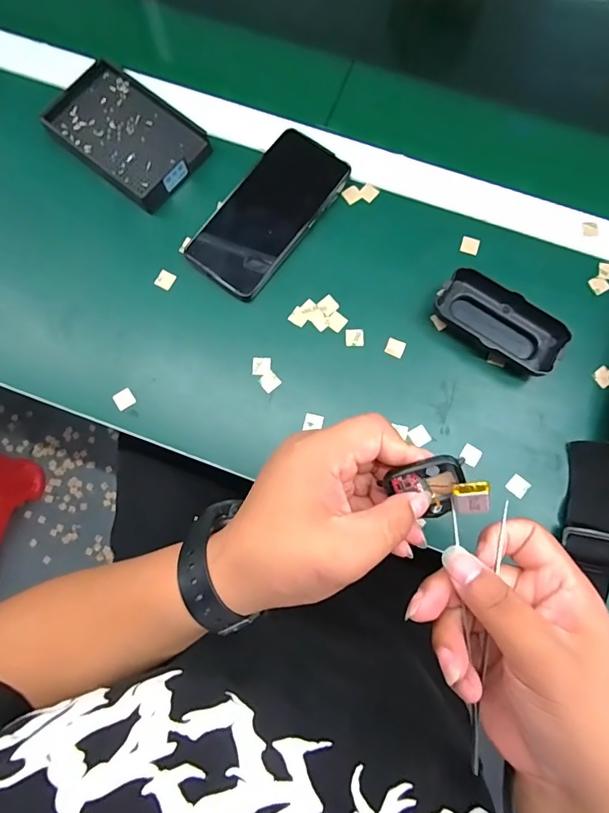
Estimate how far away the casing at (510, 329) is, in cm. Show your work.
Edge pixels: (443, 286), (556, 361)
Real size parallel to the image plane: about 11.8 cm
Size in the image = sqrt((556 - 443)^2 + (361 - 286)^2) = 136 px
Focal length: about 430 px
Depth = focal length * real size / size in the image = 430 * 11.8 / 136 = 37.3 cm
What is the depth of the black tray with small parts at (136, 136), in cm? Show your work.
Edge pixels: (68, 87), (185, 180)
Real size parallel to the image plane: about 14.3 cm
Size in the image = sqrt((185 - 68)^2 + (180 - 87)^2) = 149 px
Depth = focal length * real size / size in the image = 430 * 14.3 / 149 = 41.3 cm
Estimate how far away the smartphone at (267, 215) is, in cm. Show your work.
Edge pixels: (323, 147), (214, 281)
Real size parallel to the image plane: about 16.0 cm
Size in the image = sqrt((323 - 214)^2 + (281 - 147)^2) = 173 px
Depth = focal length * real size / size in the image = 430 * 16.0 / 173 = 39.8 cm
